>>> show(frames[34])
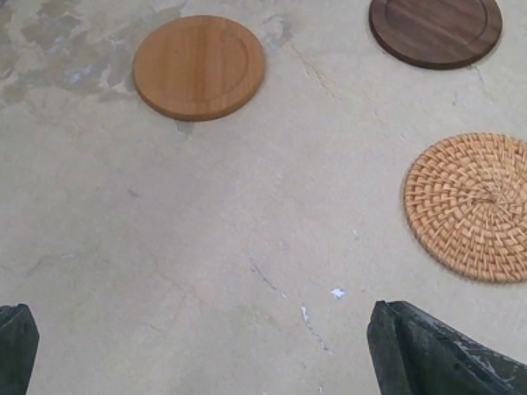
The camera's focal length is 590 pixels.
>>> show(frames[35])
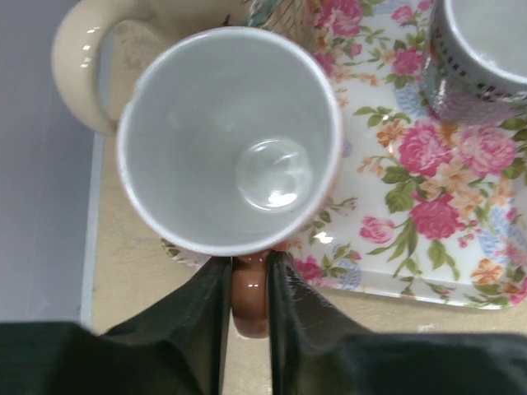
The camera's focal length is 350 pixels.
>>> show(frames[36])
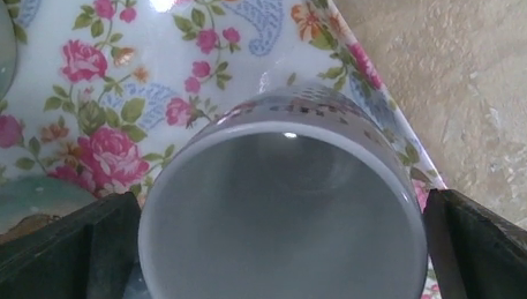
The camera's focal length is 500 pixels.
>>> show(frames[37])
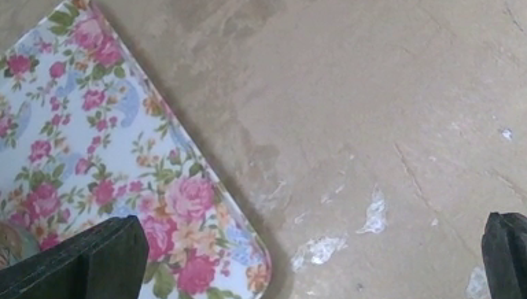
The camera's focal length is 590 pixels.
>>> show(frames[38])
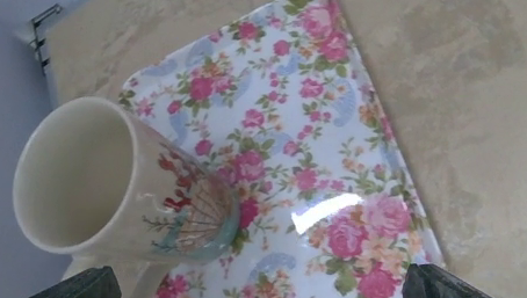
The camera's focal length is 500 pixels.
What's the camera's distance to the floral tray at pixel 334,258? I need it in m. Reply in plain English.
0.350 m.
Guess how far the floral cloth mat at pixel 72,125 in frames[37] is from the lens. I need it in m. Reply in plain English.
0.451 m or so.
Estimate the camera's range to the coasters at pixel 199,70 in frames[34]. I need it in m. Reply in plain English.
The coasters at pixel 199,70 in frames[34] sits about 0.398 m away.
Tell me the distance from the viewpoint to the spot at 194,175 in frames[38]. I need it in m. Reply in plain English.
About 0.328 m from the camera.
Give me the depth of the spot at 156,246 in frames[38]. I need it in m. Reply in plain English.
It's about 0.306 m away.
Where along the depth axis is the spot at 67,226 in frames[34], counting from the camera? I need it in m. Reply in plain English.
The depth is 0.345 m.
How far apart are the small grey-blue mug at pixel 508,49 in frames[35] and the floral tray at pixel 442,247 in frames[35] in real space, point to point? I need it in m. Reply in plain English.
Approximately 0.111 m.
